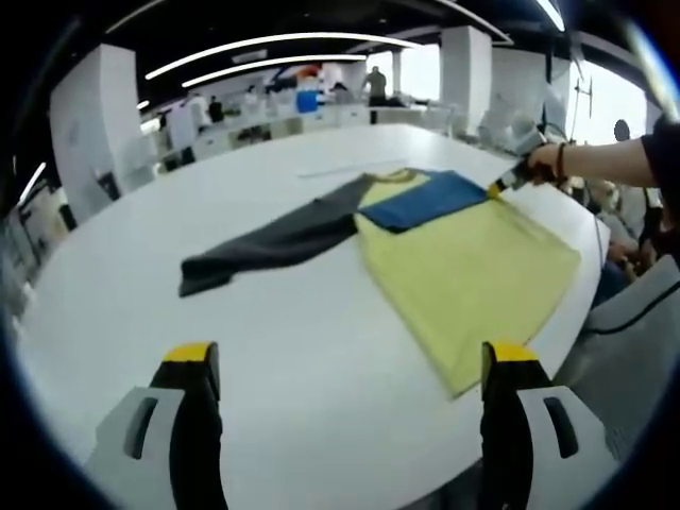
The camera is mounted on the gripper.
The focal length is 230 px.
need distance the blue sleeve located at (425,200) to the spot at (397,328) The blue sleeve located at (425,200) and the spot at (397,328) are 0.265 m apart.
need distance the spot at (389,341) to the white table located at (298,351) The spot at (389,341) and the white table located at (298,351) are 0.086 m apart.
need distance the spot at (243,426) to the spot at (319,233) The spot at (243,426) and the spot at (319,233) are 0.265 m apart.
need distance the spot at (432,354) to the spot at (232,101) The spot at (432,354) and the spot at (232,101) are 6.896 m apart.
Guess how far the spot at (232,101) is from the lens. The depth of the spot at (232,101) is 4.556 m.
